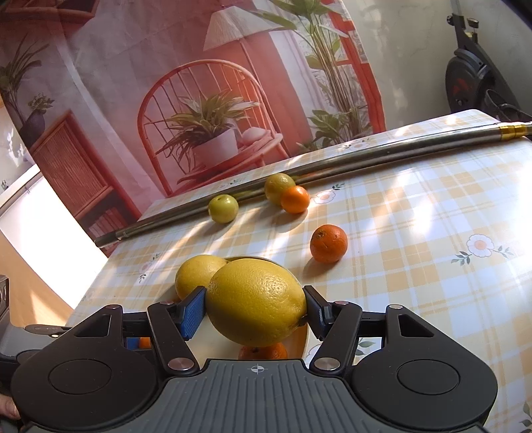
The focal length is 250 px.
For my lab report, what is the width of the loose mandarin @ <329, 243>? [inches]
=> 1.5 in.
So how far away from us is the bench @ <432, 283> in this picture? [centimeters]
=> 16.6 cm.
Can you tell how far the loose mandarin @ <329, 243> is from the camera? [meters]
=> 0.225 m.
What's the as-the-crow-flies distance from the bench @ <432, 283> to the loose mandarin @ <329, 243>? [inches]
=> 4.1 in.
